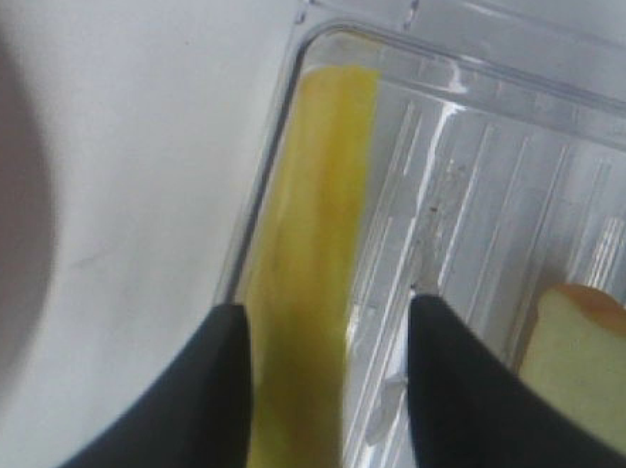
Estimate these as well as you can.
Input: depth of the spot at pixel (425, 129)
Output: 18.2 cm.
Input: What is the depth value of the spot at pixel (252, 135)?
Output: 17.7 cm.
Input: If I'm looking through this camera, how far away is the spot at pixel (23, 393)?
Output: 18.4 cm.
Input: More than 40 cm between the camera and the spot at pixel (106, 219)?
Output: No.
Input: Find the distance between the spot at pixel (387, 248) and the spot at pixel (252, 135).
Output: 4.7 cm.
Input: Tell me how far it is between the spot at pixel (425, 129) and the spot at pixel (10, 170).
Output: 10.3 cm.
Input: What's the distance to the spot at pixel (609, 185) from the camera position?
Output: 19.3 cm.
